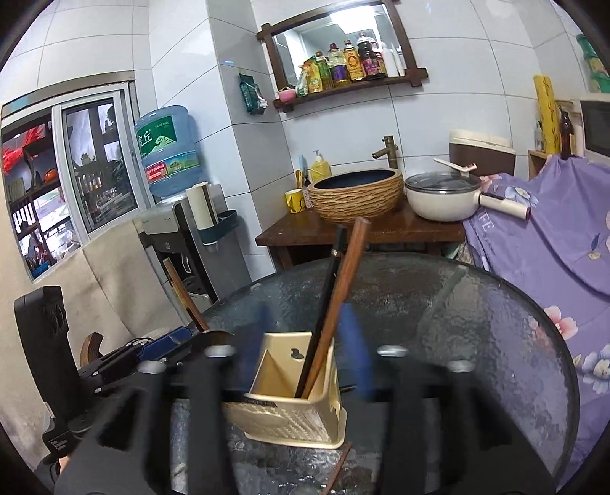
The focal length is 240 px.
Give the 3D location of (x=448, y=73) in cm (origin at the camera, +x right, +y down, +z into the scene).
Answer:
(65.1, -78.2, 69.4)

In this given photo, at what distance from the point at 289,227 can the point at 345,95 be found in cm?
70.2

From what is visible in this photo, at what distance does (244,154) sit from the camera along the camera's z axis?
2.993 feet

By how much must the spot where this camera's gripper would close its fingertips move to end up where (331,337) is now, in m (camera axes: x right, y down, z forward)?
(0.021, 0.038, 0.051)

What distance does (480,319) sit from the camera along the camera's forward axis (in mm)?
310

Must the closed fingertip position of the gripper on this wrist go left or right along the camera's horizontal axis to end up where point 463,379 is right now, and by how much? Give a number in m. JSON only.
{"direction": "right", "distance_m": 0.053}

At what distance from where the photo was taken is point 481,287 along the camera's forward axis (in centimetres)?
37.5

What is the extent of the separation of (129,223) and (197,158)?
45.2cm

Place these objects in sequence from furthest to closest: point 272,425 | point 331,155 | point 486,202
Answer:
point 331,155
point 486,202
point 272,425

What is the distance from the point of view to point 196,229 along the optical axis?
86.7 cm

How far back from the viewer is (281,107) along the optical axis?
1.073 m

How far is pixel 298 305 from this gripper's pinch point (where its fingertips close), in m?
0.381

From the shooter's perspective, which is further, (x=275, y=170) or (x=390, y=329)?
(x=275, y=170)

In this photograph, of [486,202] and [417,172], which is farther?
[417,172]

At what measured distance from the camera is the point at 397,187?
77.9 cm

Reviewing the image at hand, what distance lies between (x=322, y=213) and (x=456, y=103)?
825 millimetres

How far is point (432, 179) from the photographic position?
2.299ft

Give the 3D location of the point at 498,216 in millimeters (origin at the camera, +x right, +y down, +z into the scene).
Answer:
(583, -88, 524)

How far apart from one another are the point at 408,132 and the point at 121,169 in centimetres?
140.7

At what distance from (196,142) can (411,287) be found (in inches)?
41.19

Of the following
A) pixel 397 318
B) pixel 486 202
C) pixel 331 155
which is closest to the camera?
pixel 397 318

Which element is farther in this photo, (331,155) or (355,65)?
(331,155)

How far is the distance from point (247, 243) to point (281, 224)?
0.191 metres

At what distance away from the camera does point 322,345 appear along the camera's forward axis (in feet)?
0.597

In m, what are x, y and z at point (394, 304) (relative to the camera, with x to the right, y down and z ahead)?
(0.175, 0.112, 0.423)

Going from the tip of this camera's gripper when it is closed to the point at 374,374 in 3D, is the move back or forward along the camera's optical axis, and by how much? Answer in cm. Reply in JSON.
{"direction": "back", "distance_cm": 6.3}

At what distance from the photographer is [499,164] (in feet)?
2.004
